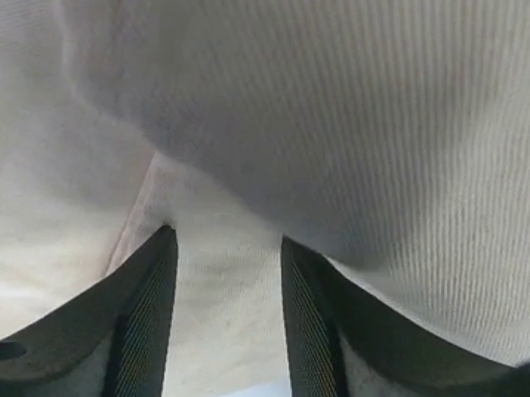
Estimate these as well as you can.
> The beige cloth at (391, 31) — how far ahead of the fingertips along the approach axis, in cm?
0.6cm.
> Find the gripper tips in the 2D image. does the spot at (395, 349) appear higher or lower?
Lower.
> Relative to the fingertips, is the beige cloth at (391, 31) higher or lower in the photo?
Higher.
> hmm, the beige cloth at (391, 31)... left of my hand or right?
Right.
